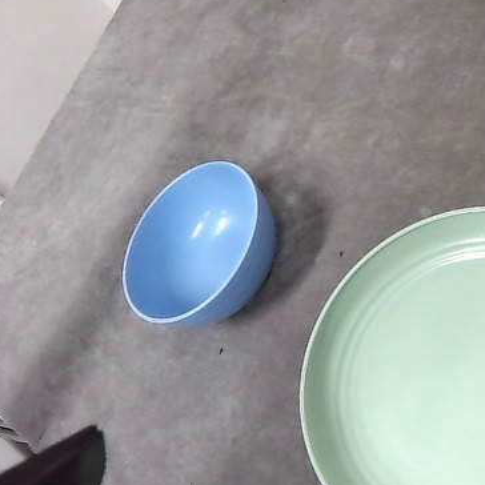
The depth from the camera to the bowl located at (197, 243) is 51.0 cm.
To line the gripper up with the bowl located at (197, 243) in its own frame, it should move 10.8 cm to the left and 6.8 cm down.
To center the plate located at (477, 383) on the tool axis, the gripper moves 8.6 cm to the right and 9.5 cm down.
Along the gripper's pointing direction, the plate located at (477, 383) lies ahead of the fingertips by 19.6 cm.
